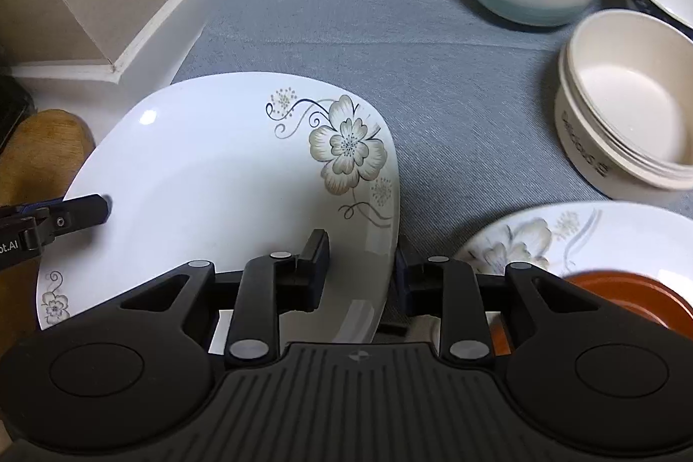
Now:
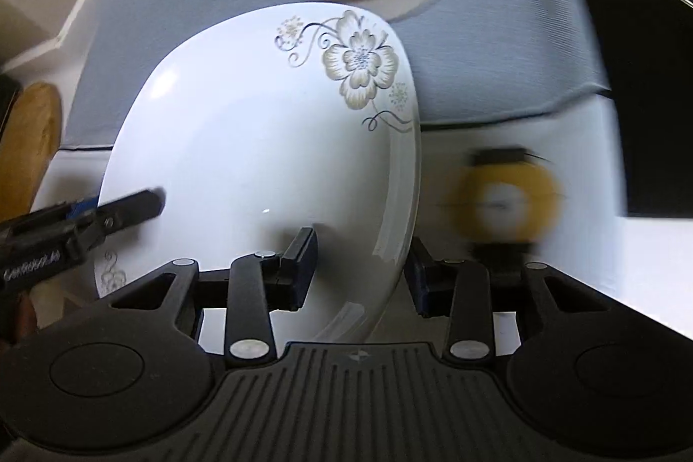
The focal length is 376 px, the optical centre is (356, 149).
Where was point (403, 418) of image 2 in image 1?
on the gripper
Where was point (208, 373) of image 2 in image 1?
on the gripper
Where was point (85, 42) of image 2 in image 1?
[152, 86]
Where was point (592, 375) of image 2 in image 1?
on the gripper
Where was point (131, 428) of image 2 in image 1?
on the gripper
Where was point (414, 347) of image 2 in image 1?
on the gripper
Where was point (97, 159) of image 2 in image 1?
hidden
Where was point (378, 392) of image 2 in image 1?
on the gripper
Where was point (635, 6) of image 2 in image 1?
out of view
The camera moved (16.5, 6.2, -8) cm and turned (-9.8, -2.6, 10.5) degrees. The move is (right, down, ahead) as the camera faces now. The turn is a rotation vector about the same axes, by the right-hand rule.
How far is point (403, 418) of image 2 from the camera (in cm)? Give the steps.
Same point in image 1: it moves with the camera, so can't triangulate
Estimated depth: about 4.2 cm
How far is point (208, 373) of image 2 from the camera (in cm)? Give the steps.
Same point in image 1: it moves with the camera, so can't triangulate
Estimated depth: about 4.8 cm
